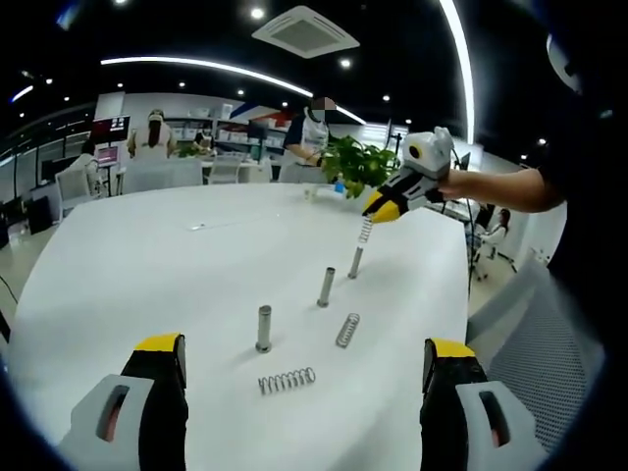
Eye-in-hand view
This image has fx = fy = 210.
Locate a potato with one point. I can't see the potato here.
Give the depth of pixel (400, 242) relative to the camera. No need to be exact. approximately 0.6 m
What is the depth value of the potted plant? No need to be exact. approximately 0.8 m
